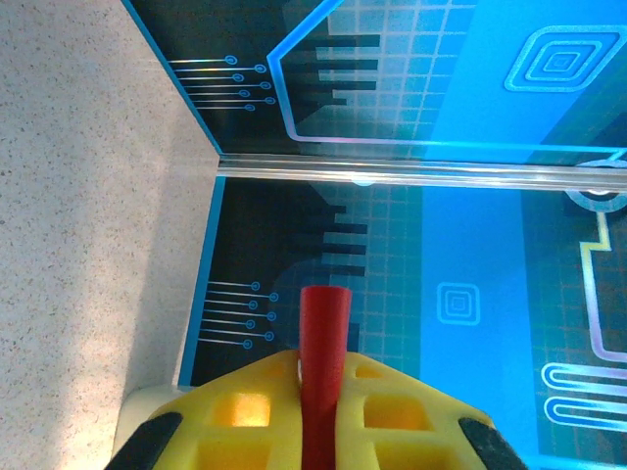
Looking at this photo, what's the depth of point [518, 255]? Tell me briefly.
Maybe 72.2 cm.

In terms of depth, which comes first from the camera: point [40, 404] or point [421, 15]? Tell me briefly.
That's point [40, 404].

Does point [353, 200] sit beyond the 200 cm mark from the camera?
no

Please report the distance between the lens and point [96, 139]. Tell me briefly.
Depth: 40.2 cm.

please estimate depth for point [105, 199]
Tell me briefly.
Depth: 42.2 cm.

